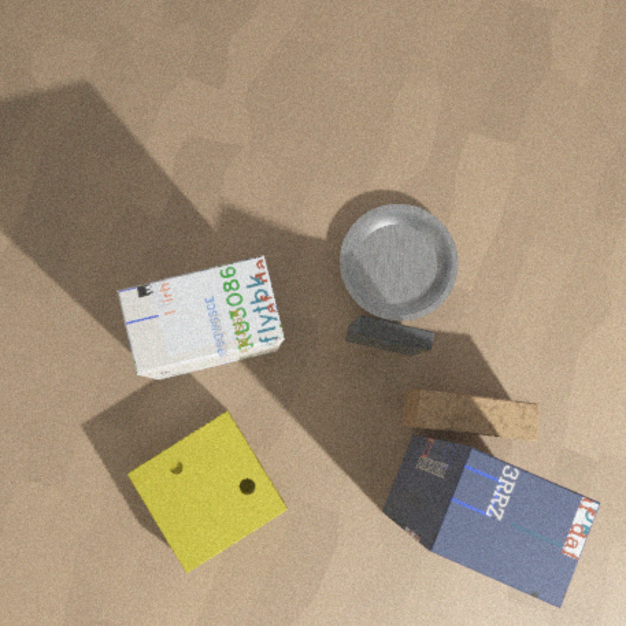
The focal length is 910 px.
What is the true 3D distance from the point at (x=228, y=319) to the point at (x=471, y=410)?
14 cm

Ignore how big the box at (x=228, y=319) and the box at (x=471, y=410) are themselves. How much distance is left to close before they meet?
7 cm

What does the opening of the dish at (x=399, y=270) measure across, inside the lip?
6 cm

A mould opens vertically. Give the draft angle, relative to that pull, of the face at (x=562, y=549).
90 degrees

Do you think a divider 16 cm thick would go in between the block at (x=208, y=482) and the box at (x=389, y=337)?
No

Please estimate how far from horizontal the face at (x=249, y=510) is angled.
0 degrees

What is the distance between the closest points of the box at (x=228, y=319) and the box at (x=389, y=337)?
4 cm

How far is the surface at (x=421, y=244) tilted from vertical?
89 degrees

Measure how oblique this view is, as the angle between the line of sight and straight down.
7 degrees

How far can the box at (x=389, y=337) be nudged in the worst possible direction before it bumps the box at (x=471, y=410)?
2 cm

